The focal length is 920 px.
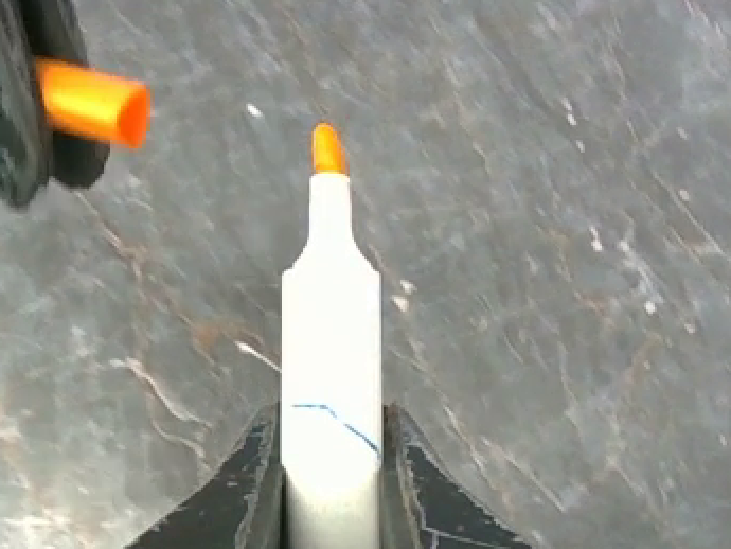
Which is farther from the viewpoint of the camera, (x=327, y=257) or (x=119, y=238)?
(x=119, y=238)

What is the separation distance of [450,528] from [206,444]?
0.236 m

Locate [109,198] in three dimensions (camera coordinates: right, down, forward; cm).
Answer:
(-10.3, -3.0, 36.8)

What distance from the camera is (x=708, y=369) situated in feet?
1.066

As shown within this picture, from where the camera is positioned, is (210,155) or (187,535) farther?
(210,155)

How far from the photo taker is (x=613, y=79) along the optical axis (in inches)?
15.43

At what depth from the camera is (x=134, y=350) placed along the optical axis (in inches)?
13.15

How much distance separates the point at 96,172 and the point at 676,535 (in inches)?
8.49

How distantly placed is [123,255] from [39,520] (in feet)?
0.346

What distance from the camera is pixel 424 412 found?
319 mm

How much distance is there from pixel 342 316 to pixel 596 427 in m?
0.221

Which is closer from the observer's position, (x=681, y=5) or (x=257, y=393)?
(x=257, y=393)

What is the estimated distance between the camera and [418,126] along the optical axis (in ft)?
1.256

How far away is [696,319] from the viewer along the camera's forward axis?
33.5 centimetres

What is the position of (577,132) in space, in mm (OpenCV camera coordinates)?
(86, -57, 379)

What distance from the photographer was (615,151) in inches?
14.71

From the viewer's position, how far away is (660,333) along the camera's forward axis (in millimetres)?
333

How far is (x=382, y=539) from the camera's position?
10.7cm

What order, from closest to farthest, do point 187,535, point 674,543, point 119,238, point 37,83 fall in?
point 187,535, point 37,83, point 674,543, point 119,238

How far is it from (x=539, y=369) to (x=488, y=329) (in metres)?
0.024

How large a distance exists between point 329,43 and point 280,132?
52 mm

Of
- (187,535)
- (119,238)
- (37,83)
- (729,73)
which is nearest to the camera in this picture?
(187,535)

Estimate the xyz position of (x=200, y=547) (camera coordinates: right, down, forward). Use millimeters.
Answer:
(-16, 26, 85)
